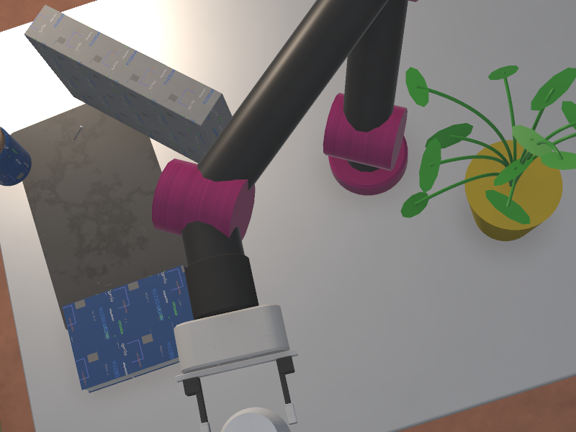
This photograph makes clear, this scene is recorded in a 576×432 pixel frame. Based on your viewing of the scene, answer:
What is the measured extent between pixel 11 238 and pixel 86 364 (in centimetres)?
23.8

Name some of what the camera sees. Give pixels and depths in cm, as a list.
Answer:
- box (129, 85): 115.7 cm

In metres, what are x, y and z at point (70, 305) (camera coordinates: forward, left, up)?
(1.243, 0.298, -0.123)

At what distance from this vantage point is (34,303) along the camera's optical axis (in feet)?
4.216

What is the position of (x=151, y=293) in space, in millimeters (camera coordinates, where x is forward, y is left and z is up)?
(1234, 186, -105)

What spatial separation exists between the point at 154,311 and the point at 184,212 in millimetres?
283

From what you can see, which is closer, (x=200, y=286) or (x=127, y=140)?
(x=200, y=286)

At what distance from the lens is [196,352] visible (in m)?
0.948

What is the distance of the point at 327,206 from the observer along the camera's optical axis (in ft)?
4.186

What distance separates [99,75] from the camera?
3.863ft

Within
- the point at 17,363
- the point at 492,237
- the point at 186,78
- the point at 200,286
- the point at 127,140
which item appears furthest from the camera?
the point at 17,363

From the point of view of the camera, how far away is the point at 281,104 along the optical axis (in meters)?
0.987

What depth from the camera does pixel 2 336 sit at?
204.0 cm

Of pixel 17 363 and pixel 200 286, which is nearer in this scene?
pixel 200 286

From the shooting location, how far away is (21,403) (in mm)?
1986

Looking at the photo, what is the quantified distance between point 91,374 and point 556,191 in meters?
0.650

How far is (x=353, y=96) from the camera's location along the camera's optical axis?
3.692 ft

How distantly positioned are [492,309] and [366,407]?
211 mm
